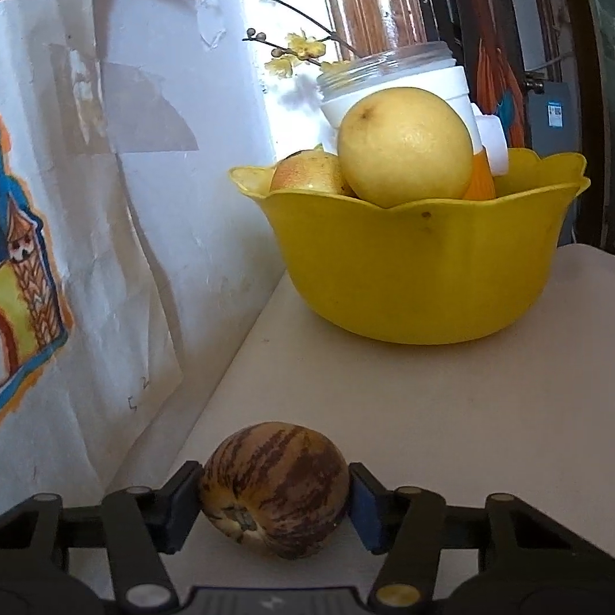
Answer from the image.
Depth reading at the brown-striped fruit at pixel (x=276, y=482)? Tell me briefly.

124 millimeters from the camera.

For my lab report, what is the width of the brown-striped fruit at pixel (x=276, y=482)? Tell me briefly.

I'd say 49 millimeters.

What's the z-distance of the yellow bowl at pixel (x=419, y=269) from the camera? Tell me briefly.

Looks like 177 millimeters.

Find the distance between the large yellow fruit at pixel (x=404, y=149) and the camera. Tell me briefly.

The large yellow fruit at pixel (x=404, y=149) sits about 132 millimeters away.

